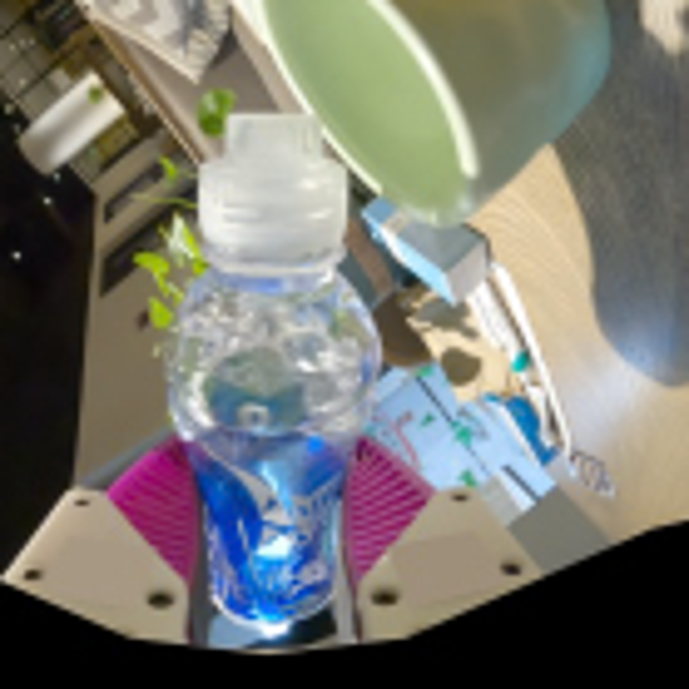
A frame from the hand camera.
camera depth of the spot at pixel (513, 344) - 1 foot
far object the spot at pixel (121, 151) vs the green mug located at (408, 17) - The spot at pixel (121, 151)
distance from camera to the spot at pixel (32, 111) - 14 feet
the spot at pixel (27, 146) distance from viewpoint - 12 feet
the spot at pixel (96, 423) depth value - 7 feet
real distance the spot at pixel (96, 423) to the green mug located at (408, 17) - 9 feet
